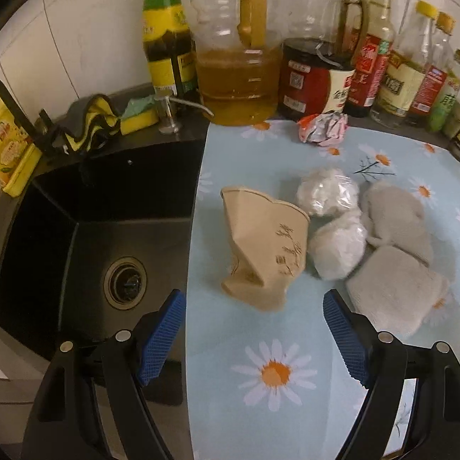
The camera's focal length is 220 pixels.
By the rule that equal-sized things look smaller with distance, which of two equal-sized objects at these positions would seem largest, the crushed paper cup or the pink crumpled wrapper?
The crushed paper cup
If the image were rotated by four quarter turns, would the pink crumpled wrapper sit on the right or left?
Right
In a selfie-style mirrored version of this photo, is the pink crumpled wrapper on the left side?
Yes
Tearing strips off a print of this image starting at its top, which of the crushed paper cup or the pink crumpled wrapper is torn away first?
The pink crumpled wrapper
Cropping slivers off the image's upper edge, which object is lost sooner, the pink crumpled wrapper or the crushed paper cup?
The pink crumpled wrapper
